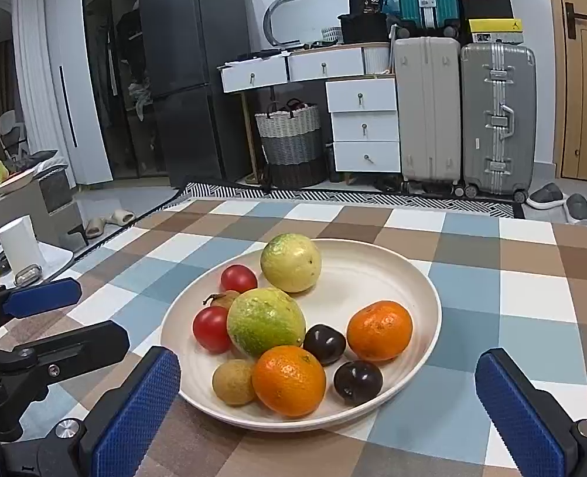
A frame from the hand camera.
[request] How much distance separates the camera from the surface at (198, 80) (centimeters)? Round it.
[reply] 192
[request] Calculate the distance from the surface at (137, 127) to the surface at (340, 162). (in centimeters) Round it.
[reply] 159
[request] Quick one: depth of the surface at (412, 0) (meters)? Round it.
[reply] 1.30
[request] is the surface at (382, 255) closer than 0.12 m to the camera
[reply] No.
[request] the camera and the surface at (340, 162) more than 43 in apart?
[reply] Yes.
